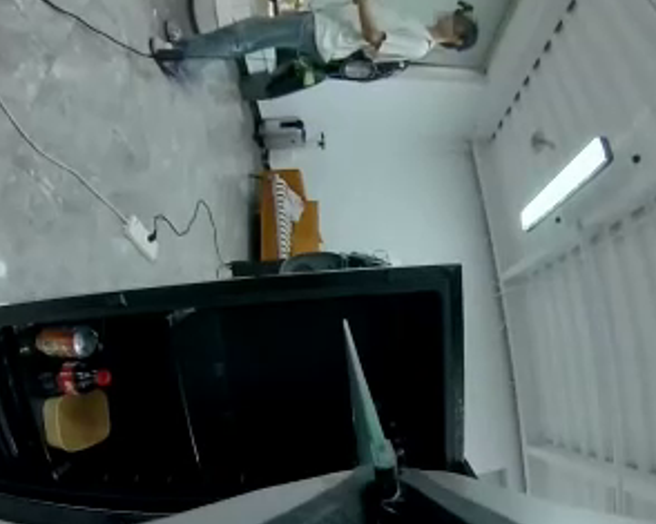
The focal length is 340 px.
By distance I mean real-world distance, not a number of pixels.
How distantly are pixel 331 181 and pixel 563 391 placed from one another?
3.29 metres

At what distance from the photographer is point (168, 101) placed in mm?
1765

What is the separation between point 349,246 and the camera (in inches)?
143.70

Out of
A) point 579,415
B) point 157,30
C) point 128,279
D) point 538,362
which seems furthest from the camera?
point 538,362

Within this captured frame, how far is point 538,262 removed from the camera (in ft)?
9.08

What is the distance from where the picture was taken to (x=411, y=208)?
3.76 m

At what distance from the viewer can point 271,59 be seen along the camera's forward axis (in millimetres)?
3065

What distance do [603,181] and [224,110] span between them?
3019 millimetres

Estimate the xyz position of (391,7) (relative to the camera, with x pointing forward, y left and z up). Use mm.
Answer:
(2726, -494, 2335)

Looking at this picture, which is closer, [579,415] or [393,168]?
[579,415]

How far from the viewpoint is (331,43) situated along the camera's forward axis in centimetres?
174.5

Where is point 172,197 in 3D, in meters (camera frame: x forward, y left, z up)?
(1.776, 0.825, 0.352)

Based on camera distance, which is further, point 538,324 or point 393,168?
point 393,168

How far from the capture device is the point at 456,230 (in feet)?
12.06

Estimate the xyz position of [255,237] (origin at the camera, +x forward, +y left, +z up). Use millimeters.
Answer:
(3458, 733, 252)

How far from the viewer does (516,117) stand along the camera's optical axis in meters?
3.24

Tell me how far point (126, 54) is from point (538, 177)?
3.32 metres

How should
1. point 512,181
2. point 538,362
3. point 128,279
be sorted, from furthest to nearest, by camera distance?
point 512,181, point 538,362, point 128,279

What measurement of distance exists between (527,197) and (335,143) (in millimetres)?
2274

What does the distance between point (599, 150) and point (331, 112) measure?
9.142 ft

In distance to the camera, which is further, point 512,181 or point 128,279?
point 512,181

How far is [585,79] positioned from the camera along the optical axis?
2.08 m

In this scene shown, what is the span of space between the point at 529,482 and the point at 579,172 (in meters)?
3.09
